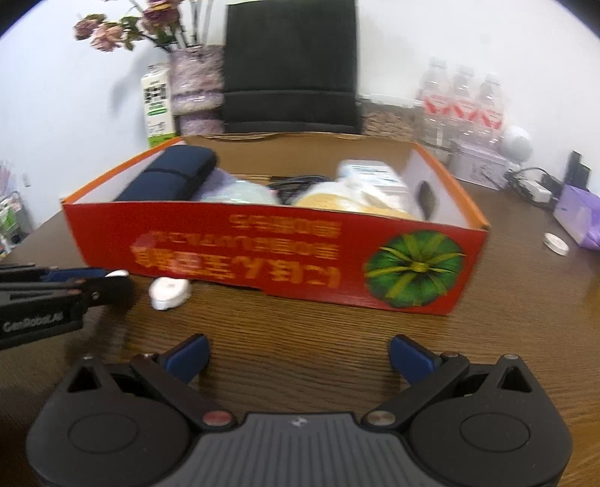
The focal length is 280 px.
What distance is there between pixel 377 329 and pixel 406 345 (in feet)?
0.18

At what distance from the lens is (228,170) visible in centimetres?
37.2

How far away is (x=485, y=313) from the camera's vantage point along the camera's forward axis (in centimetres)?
17.5

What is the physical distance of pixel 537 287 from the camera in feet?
0.64

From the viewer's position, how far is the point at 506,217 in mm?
311

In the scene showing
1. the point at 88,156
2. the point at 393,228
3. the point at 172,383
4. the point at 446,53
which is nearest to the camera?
the point at 172,383

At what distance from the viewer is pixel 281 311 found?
180 millimetres

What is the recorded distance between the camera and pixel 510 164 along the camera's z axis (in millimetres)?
429

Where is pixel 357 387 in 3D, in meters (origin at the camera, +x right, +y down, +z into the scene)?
(0.030, 0.062, 0.137)

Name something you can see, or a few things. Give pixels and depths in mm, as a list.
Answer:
- box (270, 258): 167 mm

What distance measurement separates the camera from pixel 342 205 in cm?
17.1

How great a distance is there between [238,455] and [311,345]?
0.12m

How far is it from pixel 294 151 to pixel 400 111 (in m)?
0.23

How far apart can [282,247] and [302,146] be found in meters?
0.23

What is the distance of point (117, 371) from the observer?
0.234 feet

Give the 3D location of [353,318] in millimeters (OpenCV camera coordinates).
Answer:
(33, 31, 175)

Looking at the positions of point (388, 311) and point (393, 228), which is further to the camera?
point (388, 311)

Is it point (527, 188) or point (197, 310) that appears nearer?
point (197, 310)
